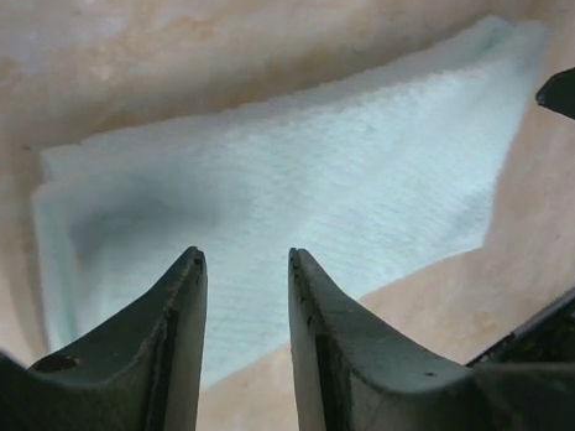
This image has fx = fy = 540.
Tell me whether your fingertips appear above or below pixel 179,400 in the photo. In the photo, the fingertips are above pixel 179,400.
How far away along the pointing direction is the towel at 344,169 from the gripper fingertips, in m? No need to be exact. In the gripper's forward direction, the gap from the tips to the towel at 344,169 measures 0.06 m.
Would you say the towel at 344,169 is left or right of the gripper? From the hand's current position, the towel at 344,169 is to the right.
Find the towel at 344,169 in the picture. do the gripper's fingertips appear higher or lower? The gripper's fingertips are lower in the picture.
